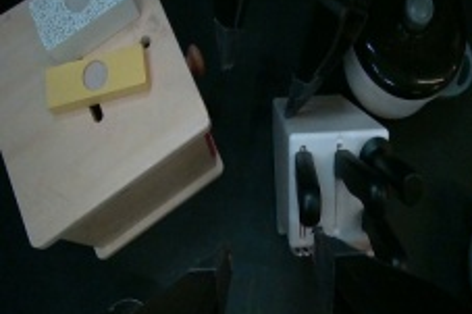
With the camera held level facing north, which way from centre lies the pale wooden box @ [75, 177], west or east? west
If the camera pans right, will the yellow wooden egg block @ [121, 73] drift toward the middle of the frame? no
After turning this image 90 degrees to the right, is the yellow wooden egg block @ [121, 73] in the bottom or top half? top
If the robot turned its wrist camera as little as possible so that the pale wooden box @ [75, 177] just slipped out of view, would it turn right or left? right
